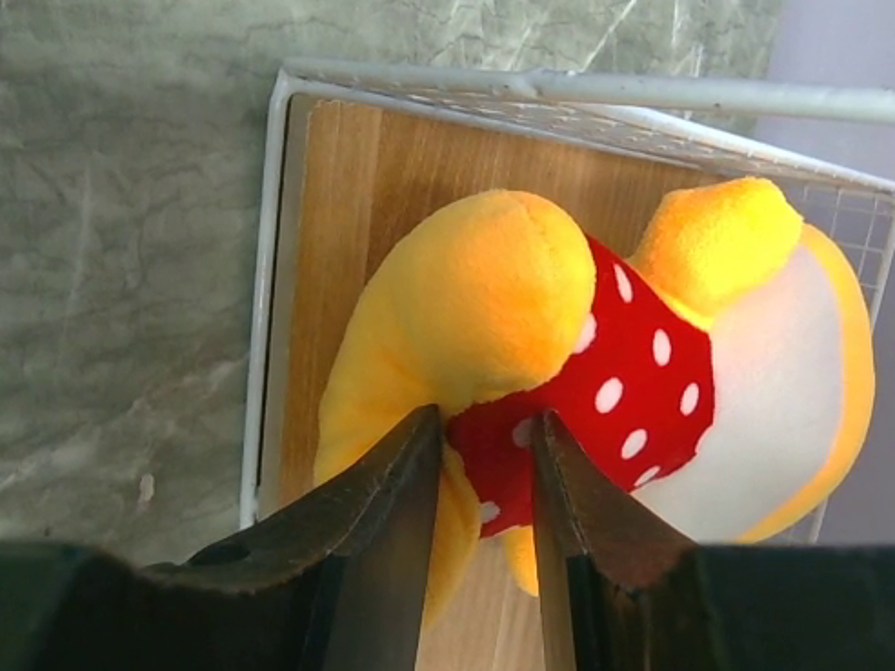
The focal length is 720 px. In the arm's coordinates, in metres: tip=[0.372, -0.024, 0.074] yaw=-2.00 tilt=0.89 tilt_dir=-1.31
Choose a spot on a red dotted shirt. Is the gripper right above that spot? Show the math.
Red dotted shirt: at (630, 390)
Spot straight below the gripper: (482, 424)
Offset right in the picture: about 0.029 m
Offset up in the picture: about 0.003 m
Picture right, in the arm's axes = (cos(yaw), sin(yaw)) = (cos(-2.00), sin(-2.00)) = (-0.416, -0.909)
Picture up, in the arm's axes = (-sin(yaw), cos(yaw)) = (0.909, -0.416)
Move = offset right * picture right + offset up * picture up = 0.029 * (-0.416, -0.909) + 0.003 * (0.909, -0.416) = (-0.009, -0.028) m
New position = tip + move = (0.372, -0.024) + (-0.009, -0.028) = (0.363, -0.052) m
Distance to move = sqrt((-0.009)^2 + (-0.028)^2) = 0.029 m
Lined up (within 0.02 m)? 0.029 >= 0.02, so no
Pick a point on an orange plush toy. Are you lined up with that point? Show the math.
Orange plush toy: at (703, 362)
Spot straight below the gripper: (482, 424)
Offset right in the picture: about 0.055 m
Offset up in the picture: about 0.003 m
Picture right, in the arm's axes = (cos(yaw), sin(yaw)) = (cos(-2.00), sin(-2.00)) = (-0.416, -0.909)
Picture up, in the arm's axes = (-sin(yaw), cos(yaw)) = (0.909, -0.416)
Move = offset right * picture right + offset up * picture up = 0.055 * (-0.416, -0.909) + 0.003 * (0.909, -0.416) = (-0.020, -0.051) m
New position = tip + move = (0.372, -0.024) + (-0.020, -0.051) = (0.352, -0.075) m
Distance to move = sqrt((-0.020)^2 + (-0.051)^2) = 0.055 m
Lined up (within 0.02 m)? 0.055 >= 0.02, so no
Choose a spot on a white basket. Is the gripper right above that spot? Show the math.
White basket: at (852, 204)
Spot straight below the gripper: (482, 424)
Offset right in the picture: about 0.199 m
Offset up in the picture: about 0.021 m
Picture right, in the arm's axes = (cos(yaw), sin(yaw)) = (cos(-2.00), sin(-2.00)) = (-0.416, -0.909)
Picture up, in the arm's axes = (-sin(yaw), cos(yaw)) = (0.909, -0.416)
Move = offset right * picture right + offset up * picture up = 0.199 * (-0.416, -0.909) + 0.021 * (0.909, -0.416) = (-0.064, -0.190) m
New position = tip + move = (0.372, -0.024) + (-0.064, -0.190) = (0.308, -0.214) m
Distance to move = sqrt((-0.064)^2 + (-0.190)^2) = 0.200 m
Lined up (within 0.02 m)? 0.200 >= 0.02, so no
